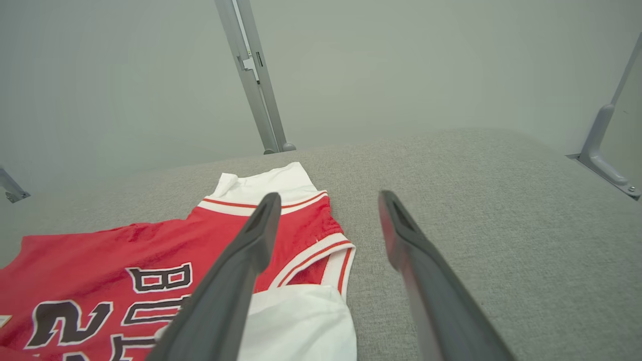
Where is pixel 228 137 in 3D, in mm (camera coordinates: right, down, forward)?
(-276, -130, 747)

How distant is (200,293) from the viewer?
6.3 cm

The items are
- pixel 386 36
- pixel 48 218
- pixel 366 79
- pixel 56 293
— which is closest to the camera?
pixel 56 293

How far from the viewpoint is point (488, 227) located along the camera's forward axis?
23.1cm

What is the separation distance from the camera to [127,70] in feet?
2.106

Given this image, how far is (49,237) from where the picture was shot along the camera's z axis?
302mm

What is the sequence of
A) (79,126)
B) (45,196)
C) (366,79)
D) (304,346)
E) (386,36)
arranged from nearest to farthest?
(304,346)
(45,196)
(386,36)
(366,79)
(79,126)

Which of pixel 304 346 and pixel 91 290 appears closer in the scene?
pixel 304 346

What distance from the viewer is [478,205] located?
255 millimetres

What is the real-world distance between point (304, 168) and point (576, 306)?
31.0 centimetres

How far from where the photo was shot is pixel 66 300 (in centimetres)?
22.5

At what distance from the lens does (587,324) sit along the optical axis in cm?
15.5

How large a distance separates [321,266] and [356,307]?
45 millimetres

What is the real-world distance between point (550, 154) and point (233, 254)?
0.432 m

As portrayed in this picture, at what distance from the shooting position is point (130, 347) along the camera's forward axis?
184mm

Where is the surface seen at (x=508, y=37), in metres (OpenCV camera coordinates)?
(0.462, -0.351, 0.588)

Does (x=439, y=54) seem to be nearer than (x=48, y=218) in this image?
No

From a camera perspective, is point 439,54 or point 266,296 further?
point 439,54

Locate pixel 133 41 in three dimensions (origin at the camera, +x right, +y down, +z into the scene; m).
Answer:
(-0.472, -0.350, 0.603)

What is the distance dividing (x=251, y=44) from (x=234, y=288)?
682 mm

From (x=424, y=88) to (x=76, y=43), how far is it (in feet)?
3.022

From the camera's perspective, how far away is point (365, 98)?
685mm

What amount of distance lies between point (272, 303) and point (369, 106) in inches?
24.57
